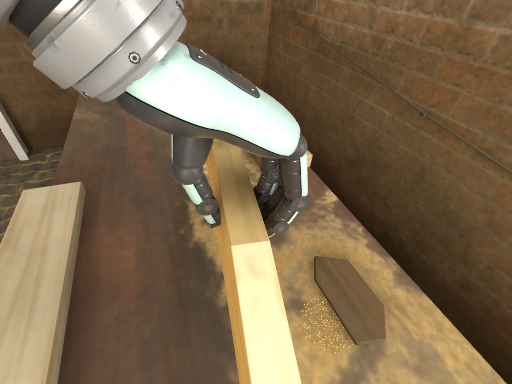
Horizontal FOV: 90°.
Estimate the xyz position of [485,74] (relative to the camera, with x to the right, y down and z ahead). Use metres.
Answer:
(0.673, -0.344, 0.755)

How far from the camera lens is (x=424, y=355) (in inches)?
10.54

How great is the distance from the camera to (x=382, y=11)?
3.369 feet

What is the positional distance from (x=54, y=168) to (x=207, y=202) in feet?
6.60

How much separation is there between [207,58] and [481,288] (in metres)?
1.16

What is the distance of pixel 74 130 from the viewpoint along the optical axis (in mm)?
561

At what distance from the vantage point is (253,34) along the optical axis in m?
1.90

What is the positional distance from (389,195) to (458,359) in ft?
3.26

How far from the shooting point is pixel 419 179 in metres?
1.01

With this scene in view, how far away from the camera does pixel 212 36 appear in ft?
5.95

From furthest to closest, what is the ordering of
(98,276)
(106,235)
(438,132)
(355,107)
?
(355,107), (438,132), (106,235), (98,276)

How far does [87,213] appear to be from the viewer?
0.38 meters

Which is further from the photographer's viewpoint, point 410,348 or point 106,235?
point 106,235

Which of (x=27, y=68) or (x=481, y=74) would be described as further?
(x=27, y=68)

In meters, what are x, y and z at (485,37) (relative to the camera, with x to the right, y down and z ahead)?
(0.658, -0.443, 0.739)

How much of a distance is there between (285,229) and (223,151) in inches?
3.66

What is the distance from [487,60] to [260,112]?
96.7cm

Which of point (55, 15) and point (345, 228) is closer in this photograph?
point (55, 15)

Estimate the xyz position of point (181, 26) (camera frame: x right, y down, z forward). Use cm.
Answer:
(-3.1, -6.8, 10.6)

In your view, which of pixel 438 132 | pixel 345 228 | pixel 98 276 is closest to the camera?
pixel 98 276

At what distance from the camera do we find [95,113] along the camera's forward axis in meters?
0.63

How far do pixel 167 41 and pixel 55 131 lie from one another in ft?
7.37

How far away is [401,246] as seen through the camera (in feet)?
3.79
